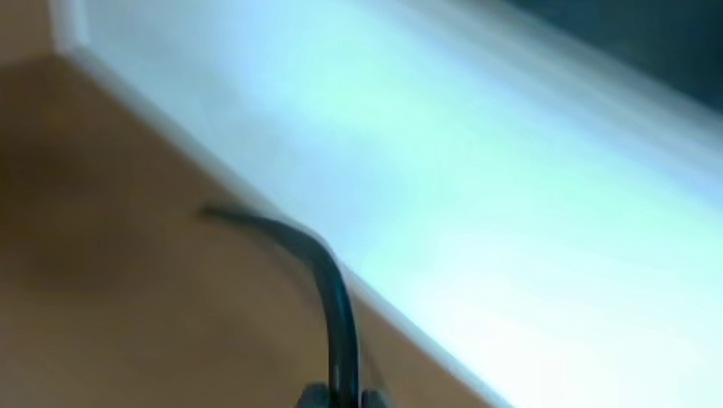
Where along the depth axis is the spot at pixel column 349, row 232, counting from the camera?
Close to 68.5 cm.
Where along the depth axis is the spot at pixel column 130, row 78, counting from the camera?
Close to 85.7 cm.
Where along the depth axis is the spot at pixel column 405, row 69, counting from the camera?
Close to 53.6 cm.
Where along the depth axis is the spot at pixel column 158, row 99, counting from the camera?
Close to 83.3 cm.
Where along the depth axis is the spot at pixel column 419, row 338, counting from the camera?
Close to 68.4 cm.
